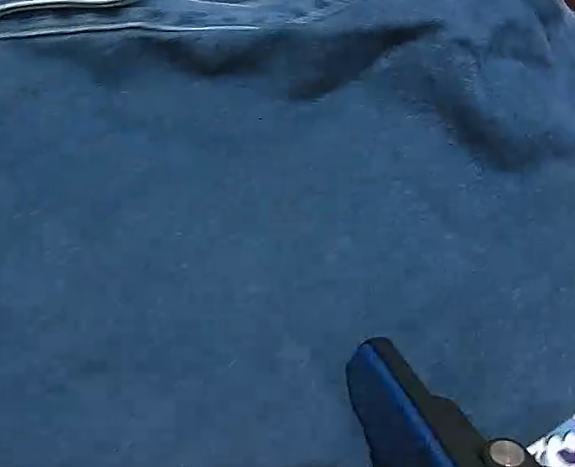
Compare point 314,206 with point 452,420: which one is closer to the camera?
It's point 452,420.
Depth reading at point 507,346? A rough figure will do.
6 inches or so.
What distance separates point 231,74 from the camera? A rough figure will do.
The camera is 7 inches from point 231,74.
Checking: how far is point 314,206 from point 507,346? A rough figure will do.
It's about 3 inches.
